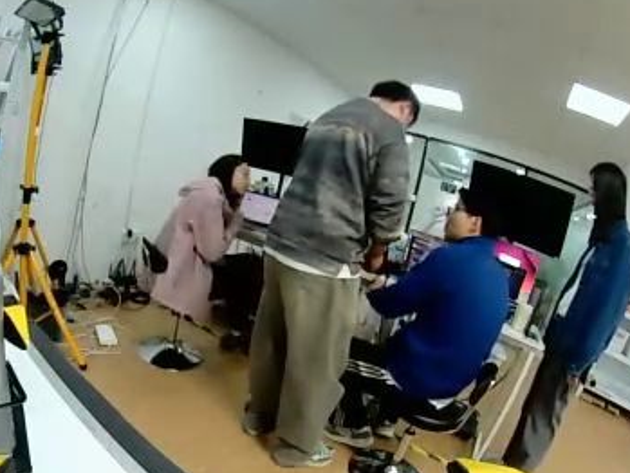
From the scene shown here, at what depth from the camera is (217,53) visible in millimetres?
3252

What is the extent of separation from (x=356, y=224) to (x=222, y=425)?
41.73 inches

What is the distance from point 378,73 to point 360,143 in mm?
3630

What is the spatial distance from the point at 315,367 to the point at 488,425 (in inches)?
50.63

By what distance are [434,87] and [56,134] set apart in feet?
13.002

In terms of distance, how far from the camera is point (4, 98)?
4.740 feet

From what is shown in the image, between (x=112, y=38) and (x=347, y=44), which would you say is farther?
(x=347, y=44)

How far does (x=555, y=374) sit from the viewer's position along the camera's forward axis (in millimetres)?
1312

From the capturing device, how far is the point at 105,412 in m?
0.372

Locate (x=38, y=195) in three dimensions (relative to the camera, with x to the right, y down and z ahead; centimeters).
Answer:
(-182.9, -35.6, 208.6)

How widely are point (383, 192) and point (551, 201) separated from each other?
1148 millimetres

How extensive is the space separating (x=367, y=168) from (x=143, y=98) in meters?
2.279

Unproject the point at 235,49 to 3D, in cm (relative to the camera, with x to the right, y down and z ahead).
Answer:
(-68.3, -189.2, 343.3)

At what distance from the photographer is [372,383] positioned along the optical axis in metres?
1.391

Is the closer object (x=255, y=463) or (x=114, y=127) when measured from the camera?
(x=255, y=463)

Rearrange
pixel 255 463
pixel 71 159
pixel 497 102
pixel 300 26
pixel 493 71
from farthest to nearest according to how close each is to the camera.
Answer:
pixel 497 102, pixel 300 26, pixel 493 71, pixel 71 159, pixel 255 463

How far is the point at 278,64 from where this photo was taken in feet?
13.286

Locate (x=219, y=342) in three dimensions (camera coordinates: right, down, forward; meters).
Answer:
(-0.610, 0.678, 2.327)

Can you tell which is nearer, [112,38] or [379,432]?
[379,432]

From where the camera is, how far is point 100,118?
2398 millimetres

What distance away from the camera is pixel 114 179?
261.6 cm

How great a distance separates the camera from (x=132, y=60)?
2.518 m

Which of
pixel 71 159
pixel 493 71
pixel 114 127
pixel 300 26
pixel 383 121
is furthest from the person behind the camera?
pixel 300 26
